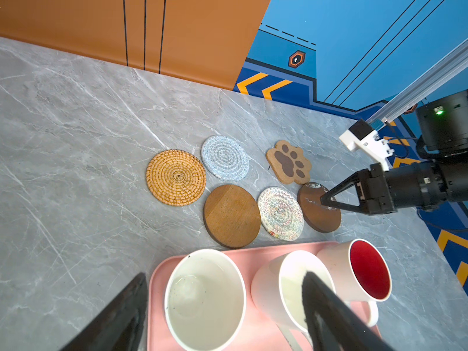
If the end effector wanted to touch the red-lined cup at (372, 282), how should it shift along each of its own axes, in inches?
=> The fingertips will meet the red-lined cup at (372, 282) after a gripper-frame move of 9.8 inches right, 8.5 inches down and 6.1 inches forward.
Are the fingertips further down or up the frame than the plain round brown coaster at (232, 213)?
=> The fingertips are further down in the frame.
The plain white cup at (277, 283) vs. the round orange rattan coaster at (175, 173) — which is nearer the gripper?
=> My pick is the plain white cup.
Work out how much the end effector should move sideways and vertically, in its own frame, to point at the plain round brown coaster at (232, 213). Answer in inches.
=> It's 0.5 inches right and 5.2 inches down in the gripper's frame.
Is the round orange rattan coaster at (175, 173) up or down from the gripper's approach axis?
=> Go down.
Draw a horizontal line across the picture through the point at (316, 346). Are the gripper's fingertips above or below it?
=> The gripper's fingertips appear above the point at (316, 346) in the picture.
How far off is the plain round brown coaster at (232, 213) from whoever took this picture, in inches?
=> 13.9 inches or so.
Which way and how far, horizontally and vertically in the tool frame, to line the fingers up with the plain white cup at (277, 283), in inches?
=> The alignment correction needed for the plain white cup at (277, 283) in the gripper's own frame is 2.4 inches right and 4.9 inches down.
